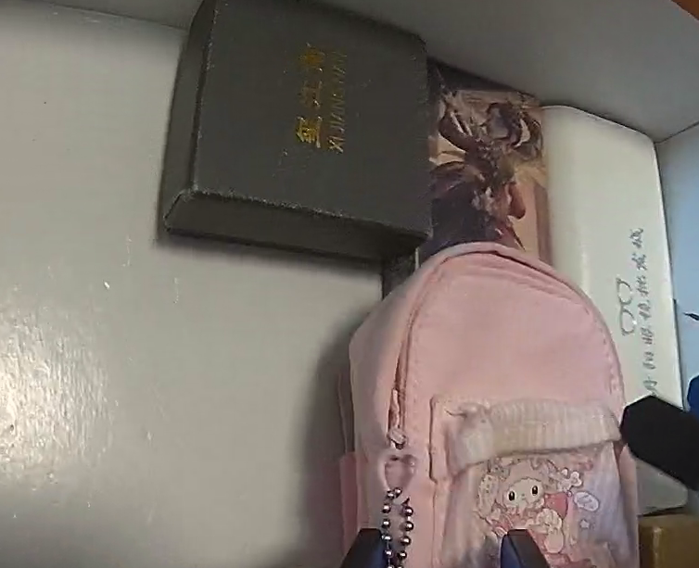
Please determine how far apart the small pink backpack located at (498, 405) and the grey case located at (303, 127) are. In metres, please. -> The small pink backpack located at (498, 405) and the grey case located at (303, 127) are 0.091 metres apart.
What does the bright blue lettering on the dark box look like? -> The lettering on the dark box is gold, not blue.
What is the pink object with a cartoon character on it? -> It is a small backpack-shaped bag.
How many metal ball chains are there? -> Just one
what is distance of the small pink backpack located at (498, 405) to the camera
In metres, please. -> Judging by eye, the small pink backpack located at (498, 405) is 0.165 metres from the camera.
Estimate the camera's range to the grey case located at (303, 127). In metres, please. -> The depth of the grey case located at (303, 127) is 0.189 metres.
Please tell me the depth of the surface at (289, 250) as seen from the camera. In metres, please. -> Relative to the camera, the surface at (289, 250) sits at a depth of 0.212 metres.
